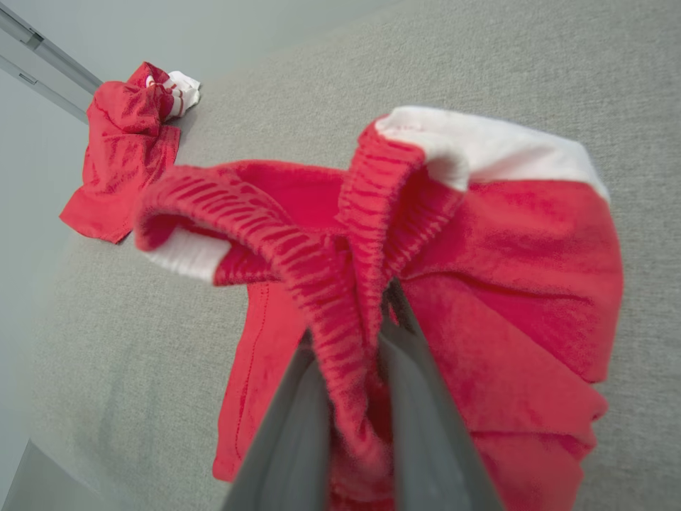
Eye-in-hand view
[request] Next: point (403, 80) or point (4, 66), which is closer to the camera?
[reply] point (403, 80)
[request] How far into the scene is point (324, 342), counting from the camera? No need to be exact. Don't use digits.
[reply] seven centimetres
[request] Could you tell me how far apart point (620, 435) and point (403, 80) really are? No need to be exact. Don't use digits.
[reply] twenty-four centimetres
[request] So which is further, point (145, 157) or point (186, 301)?
[reply] point (145, 157)
[request] How far away does point (620, 435) sit from the point where this was shot? No need to be exact. Don't use digits.
[reply] thirteen centimetres
